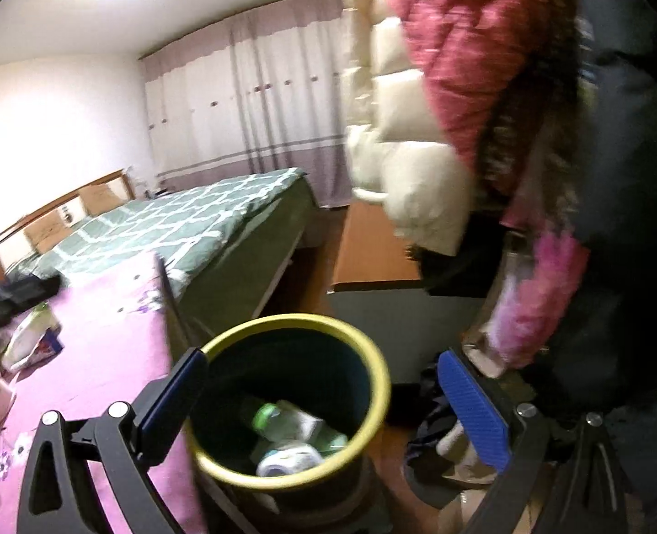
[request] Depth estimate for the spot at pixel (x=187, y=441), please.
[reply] 7.4 inches
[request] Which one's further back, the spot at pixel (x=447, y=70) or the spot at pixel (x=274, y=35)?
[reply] the spot at pixel (x=274, y=35)
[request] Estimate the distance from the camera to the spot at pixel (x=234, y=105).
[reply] 102.1 inches
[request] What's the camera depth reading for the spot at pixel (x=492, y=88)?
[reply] 6.3 inches
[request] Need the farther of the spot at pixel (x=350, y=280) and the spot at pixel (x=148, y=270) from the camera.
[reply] the spot at pixel (x=350, y=280)
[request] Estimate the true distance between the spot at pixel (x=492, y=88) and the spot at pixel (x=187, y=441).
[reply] 15.3 inches
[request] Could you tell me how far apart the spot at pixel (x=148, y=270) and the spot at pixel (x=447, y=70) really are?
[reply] 19.9 inches
